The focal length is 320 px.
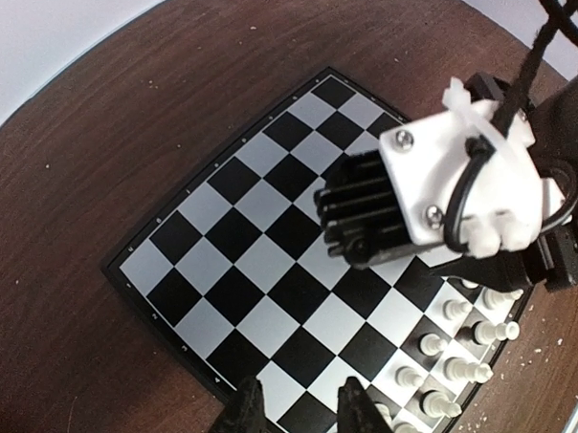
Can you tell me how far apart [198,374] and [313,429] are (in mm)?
87

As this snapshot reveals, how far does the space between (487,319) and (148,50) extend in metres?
0.447

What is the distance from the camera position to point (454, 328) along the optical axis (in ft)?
0.686

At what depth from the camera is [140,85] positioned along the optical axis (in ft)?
1.014

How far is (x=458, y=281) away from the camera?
0.222m

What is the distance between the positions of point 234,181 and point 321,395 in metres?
0.170

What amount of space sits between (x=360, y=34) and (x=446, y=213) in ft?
1.119

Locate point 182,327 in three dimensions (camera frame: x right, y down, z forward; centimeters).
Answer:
(-7.5, 7.7, 20.9)

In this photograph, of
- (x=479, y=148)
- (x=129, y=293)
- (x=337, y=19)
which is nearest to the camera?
(x=479, y=148)

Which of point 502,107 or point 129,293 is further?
point 129,293

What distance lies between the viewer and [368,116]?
0.275 m

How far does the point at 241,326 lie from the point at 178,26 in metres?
0.362

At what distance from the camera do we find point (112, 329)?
221 mm

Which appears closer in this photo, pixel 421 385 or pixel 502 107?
pixel 502 107

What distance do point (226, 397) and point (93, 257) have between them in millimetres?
160

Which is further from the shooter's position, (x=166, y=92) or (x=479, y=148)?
(x=166, y=92)

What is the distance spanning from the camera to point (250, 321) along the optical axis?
0.212 metres

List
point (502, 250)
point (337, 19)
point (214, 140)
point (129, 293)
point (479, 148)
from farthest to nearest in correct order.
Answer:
point (337, 19), point (214, 140), point (129, 293), point (502, 250), point (479, 148)

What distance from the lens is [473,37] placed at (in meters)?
0.358

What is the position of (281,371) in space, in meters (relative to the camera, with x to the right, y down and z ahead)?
(-0.005, 0.104, 0.200)

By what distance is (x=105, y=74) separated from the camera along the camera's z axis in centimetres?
31.9

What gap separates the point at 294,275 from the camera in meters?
0.223

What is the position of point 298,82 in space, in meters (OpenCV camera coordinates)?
(0.009, -0.136, 0.309)
